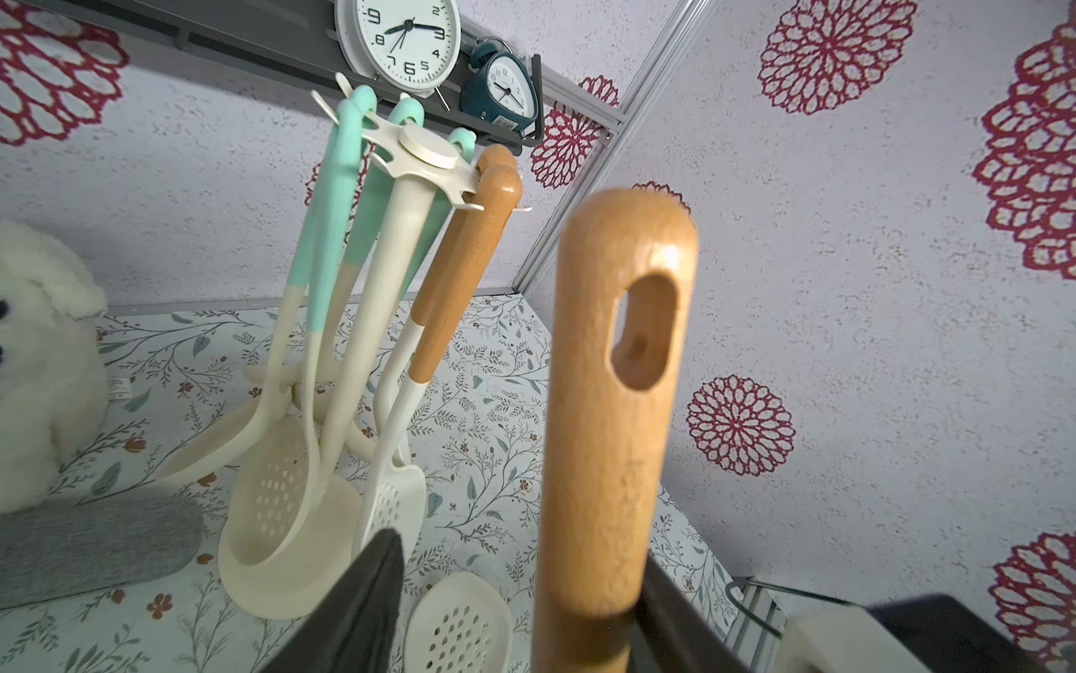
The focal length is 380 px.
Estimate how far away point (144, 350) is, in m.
0.435
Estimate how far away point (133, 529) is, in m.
0.311
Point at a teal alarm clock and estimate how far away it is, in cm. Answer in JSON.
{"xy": [499, 96], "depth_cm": 45.0}
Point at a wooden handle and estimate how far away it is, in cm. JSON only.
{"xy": [499, 192], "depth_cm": 16.6}
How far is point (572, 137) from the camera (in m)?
0.715
